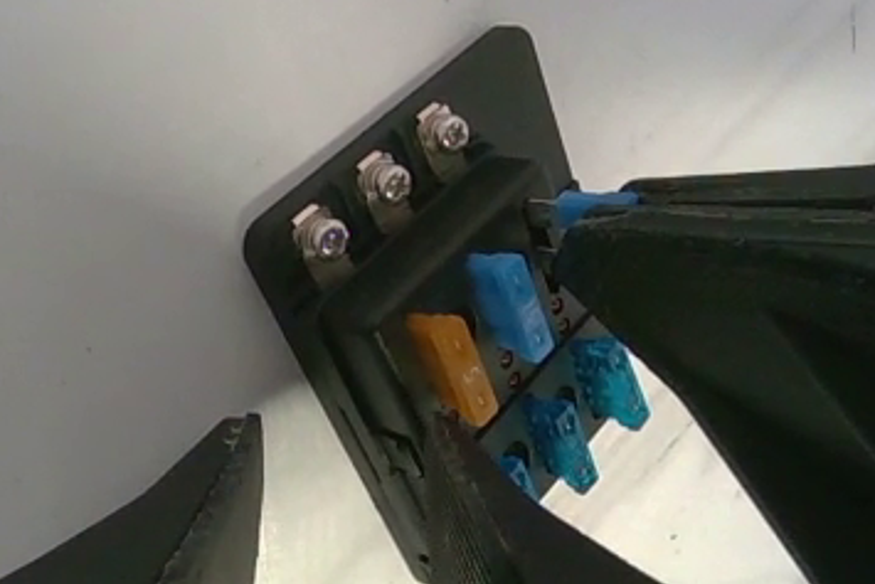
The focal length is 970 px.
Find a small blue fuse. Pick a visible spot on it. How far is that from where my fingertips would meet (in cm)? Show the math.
Where the fingertips would meet: at (302, 428), depth ≈ 15.0 cm
Small blue fuse: at (553, 420), depth ≈ 16.3 cm
Forward = object depth - fingertip depth = 16.3 - 15.0 = 1.3 cm
Right of the fingertips ≈ 4.2 cm
Down from the fingertips ≈ 0.0 cm
Straight-line distance = √(forward² + right² + down²) = √(1.3² + 4.2² + 0.0²) = 4.4 cm
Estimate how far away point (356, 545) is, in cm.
17.5
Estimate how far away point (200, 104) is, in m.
0.139
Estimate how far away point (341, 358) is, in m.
0.151
